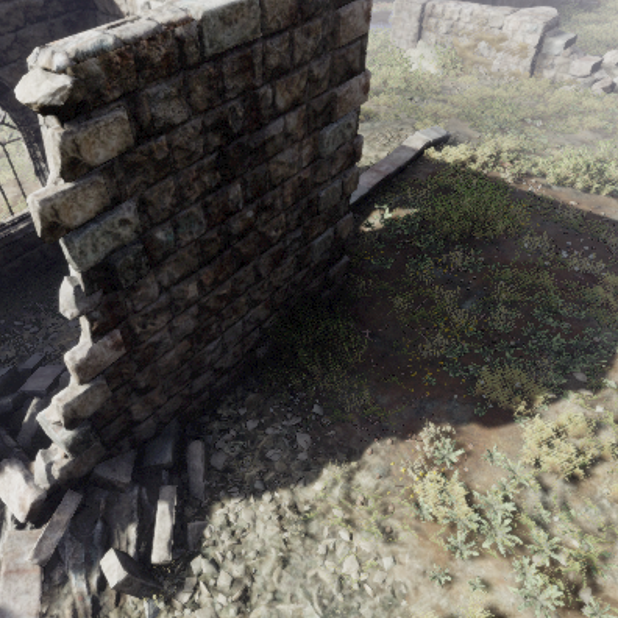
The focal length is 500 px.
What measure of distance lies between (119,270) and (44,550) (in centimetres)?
308

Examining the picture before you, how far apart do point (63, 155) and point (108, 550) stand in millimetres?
4224

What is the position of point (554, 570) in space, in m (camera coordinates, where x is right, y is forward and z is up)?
(2.28, 5.05, -2.48)

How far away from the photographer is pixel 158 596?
5.15 m

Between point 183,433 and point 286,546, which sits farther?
point 183,433

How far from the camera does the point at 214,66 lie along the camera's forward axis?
14.5 feet

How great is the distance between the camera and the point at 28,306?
898 cm

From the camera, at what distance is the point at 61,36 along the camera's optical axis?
832cm

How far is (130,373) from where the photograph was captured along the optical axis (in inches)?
211

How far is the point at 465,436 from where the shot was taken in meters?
6.38

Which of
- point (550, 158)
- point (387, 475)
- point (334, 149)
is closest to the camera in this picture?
point (387, 475)

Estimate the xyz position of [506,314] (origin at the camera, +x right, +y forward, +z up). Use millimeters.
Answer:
(2842, 7842, -86)

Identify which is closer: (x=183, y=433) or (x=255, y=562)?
(x=255, y=562)

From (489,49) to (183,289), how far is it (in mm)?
18586

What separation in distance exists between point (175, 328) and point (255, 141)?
2.26 m

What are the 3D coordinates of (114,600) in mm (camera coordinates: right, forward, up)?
(-2089, 5058, -3116)

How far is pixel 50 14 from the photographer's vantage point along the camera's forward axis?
26.3 ft

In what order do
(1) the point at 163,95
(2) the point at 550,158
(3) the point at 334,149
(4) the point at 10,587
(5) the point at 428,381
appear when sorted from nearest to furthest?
1. (1) the point at 163,95
2. (4) the point at 10,587
3. (3) the point at 334,149
4. (5) the point at 428,381
5. (2) the point at 550,158

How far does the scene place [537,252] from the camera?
889 centimetres

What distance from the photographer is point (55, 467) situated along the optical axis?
505cm

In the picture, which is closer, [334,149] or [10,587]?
[10,587]

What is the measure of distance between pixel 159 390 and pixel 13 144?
47.5ft

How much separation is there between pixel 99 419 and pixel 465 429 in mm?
4388
